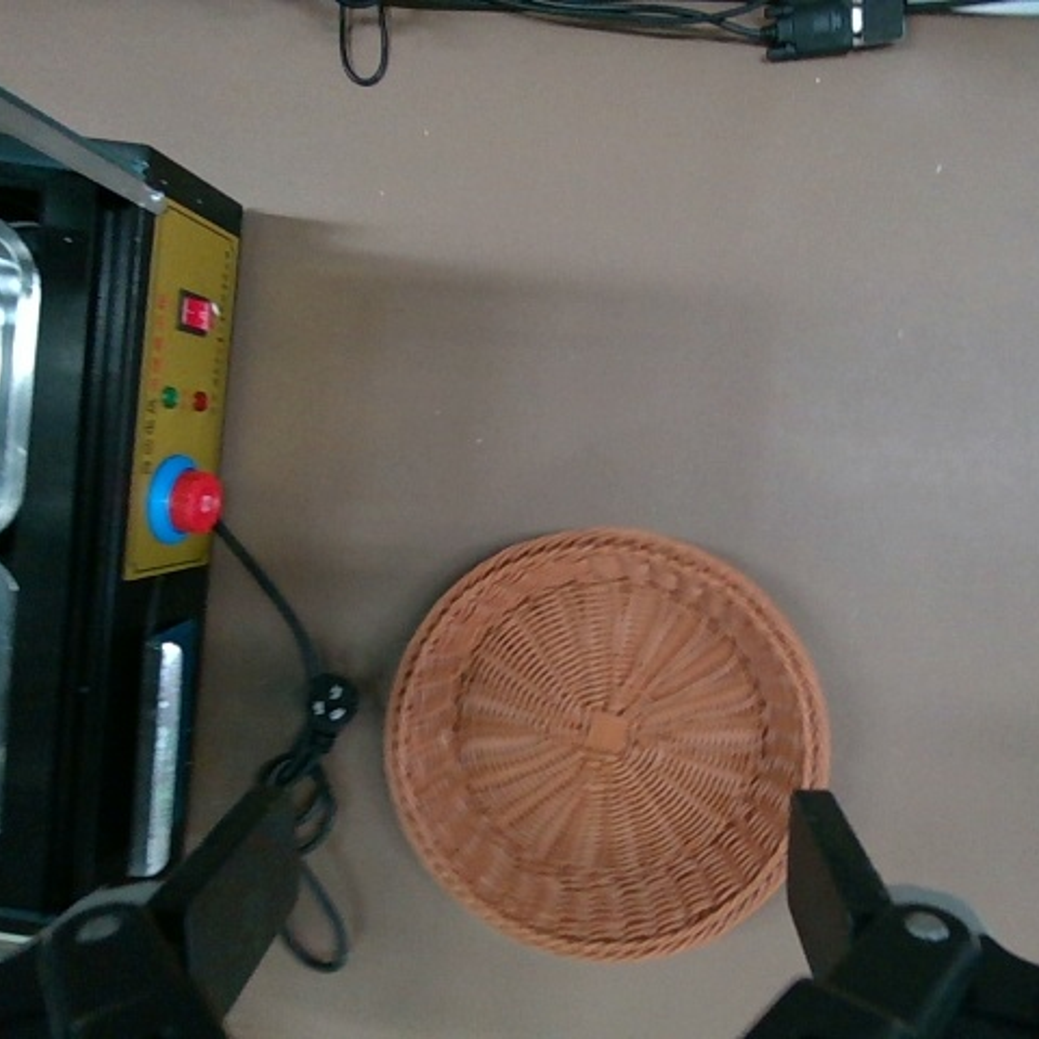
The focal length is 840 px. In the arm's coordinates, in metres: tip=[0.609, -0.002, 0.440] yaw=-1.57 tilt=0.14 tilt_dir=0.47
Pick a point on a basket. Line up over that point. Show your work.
Basket: pixel (607, 737)
Spot straight below the gripper: (629, 581)
Offset right in the picture ≈ -0.017 m
Offset up in the picture ≈ -0.111 m
Picture right, in the arm's axes = (cos(yaw), sin(yaw)) = (cos(-1.57), sin(-1.57)) = (0.001, -1.000)
Picture up, in the arm's axes = (-sin(yaw), cos(yaw)) = (1.000, 0.001)
Move = offset right · picture right + offset up · picture up = -0.017 · (0.001, -1.000) + (-0.111) · (1.000, 0.001) = (-0.111, 0.017) m
New position = tip + move = (0.609, -0.002) + (-0.111, 0.017) = (0.498, 0.015) m
Length of the move = √((-0.111)² + 0.017²) = 0.112 m
Lined up to begin with (within 0.02 m)? 0.112 ≥ 0.02, so no
